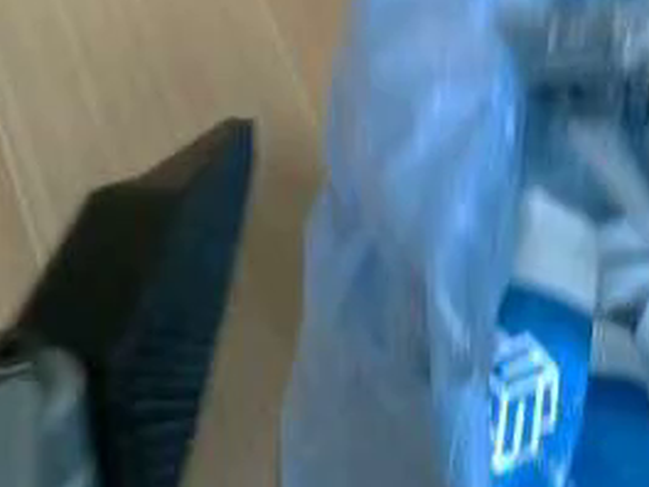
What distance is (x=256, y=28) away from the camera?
0.449m

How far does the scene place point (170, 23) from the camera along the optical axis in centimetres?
44.5

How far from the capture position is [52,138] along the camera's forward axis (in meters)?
0.421

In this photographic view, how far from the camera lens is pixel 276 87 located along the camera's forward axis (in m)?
0.439

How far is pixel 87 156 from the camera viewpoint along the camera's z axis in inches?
16.53

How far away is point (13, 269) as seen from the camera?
401 mm

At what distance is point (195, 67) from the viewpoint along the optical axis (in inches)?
17.25

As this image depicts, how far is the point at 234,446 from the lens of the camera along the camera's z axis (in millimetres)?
391

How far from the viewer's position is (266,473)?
387 mm
